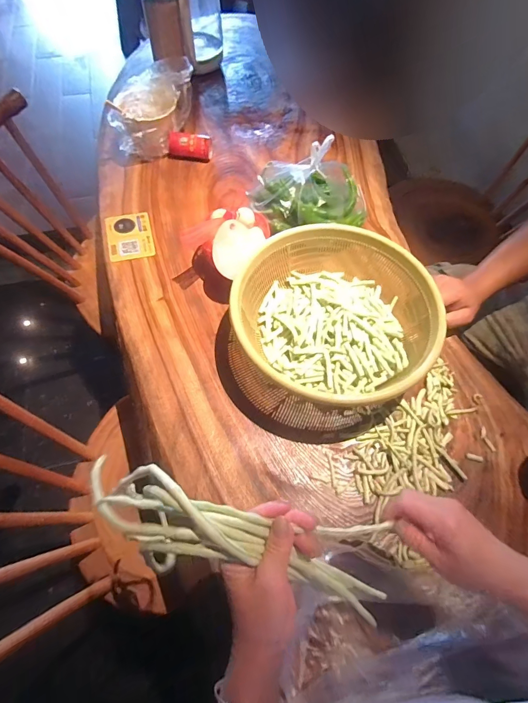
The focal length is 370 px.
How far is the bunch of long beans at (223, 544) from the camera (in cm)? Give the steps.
Edges: (106, 521), (380, 591)
Actual size ~ 25.0 cm
Apparent size = sqrt((380 - 106)**2 + (591 - 521)**2) = 283 px
Depth = focal length * actual size / apparent size = 370 * 25.0 / 283 = 32.7 cm
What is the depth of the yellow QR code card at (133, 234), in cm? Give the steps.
Edges: (106, 241), (152, 233)
Actual size ~ 9.5 cm
Apparent size = sqrt((152 - 106)**2 + (241 - 233)**2) = 47 px
Depth = focal length * actual size / apparent size = 370 * 9.5 / 47 = 74.8 cm
